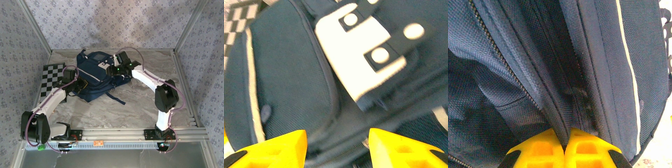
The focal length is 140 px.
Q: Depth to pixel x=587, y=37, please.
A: 6.7 cm
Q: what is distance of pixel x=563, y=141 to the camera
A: 7.0 cm
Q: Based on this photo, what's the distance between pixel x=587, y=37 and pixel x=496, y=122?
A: 7.1 cm
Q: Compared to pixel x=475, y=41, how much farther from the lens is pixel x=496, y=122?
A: 2.2 cm
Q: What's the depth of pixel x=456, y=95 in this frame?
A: 7.0 cm
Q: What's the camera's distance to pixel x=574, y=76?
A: 8.3 cm
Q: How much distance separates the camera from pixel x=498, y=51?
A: 6.1 cm
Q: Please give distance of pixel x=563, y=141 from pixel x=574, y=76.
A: 3.7 cm
